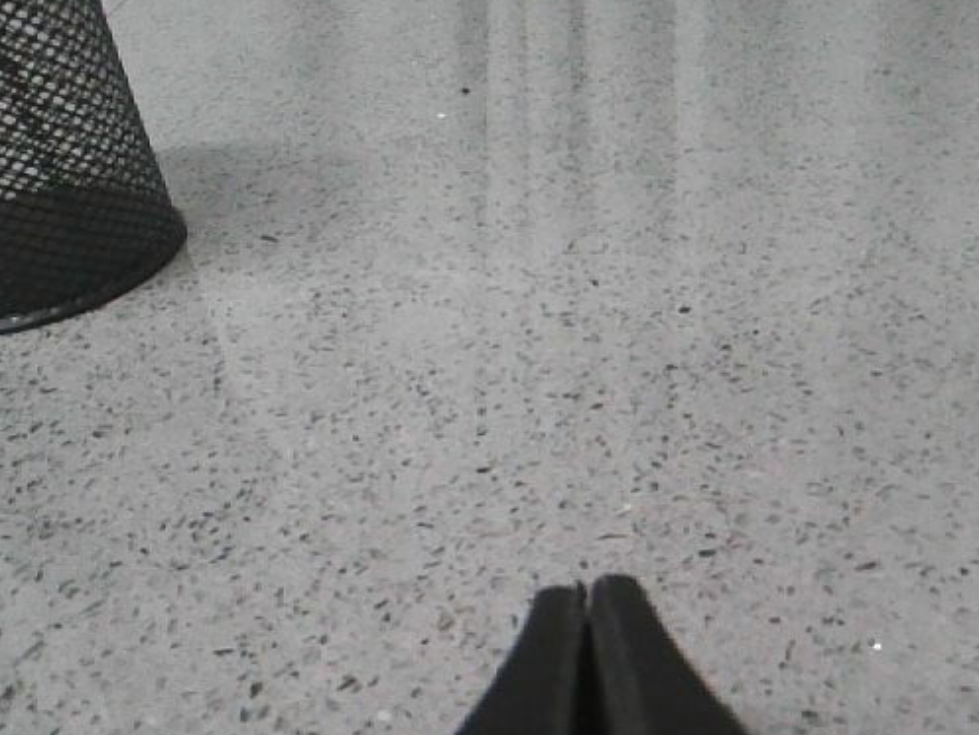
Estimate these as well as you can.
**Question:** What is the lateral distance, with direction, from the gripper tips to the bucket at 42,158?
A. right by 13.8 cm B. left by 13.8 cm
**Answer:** B. left by 13.8 cm

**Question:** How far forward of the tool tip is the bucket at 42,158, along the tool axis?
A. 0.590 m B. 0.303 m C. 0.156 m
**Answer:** C. 0.156 m

